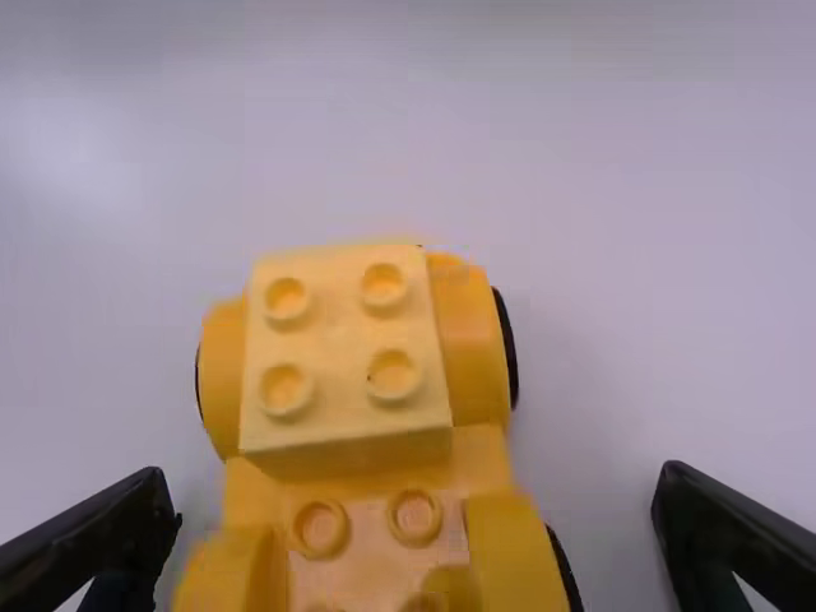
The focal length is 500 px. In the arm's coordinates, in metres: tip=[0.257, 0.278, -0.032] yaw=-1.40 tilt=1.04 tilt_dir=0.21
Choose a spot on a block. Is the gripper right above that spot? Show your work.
Block: pixel (344, 395)
Spot straight below the gripper: (413, 495)
Gap right in the picture ≈ -0.009 m
Gap up in the picture ≈ 0.008 m
Picture right, in the arm's axes = (cos(yaw), sin(yaw)) = (cos(-1.40), sin(-1.40)) = (0.170, -0.985)
Picture up, in the arm's axes = (-sin(yaw), cos(yaw)) = (0.985, 0.170)
Move = gap right · picture right + gap up · picture up = -0.009 · (0.170, -0.985) + 0.008 · (0.985, 0.170) = (0.006, 0.010) m
Target = tip + move = (0.257, 0.278) + (0.006, 0.010) = (0.263, 0.288) m
Length of the move = √(0.006² + 0.010²) = 0.012 m
Lined up (within 0.02 m)? 0.012 < 0.02, so yes
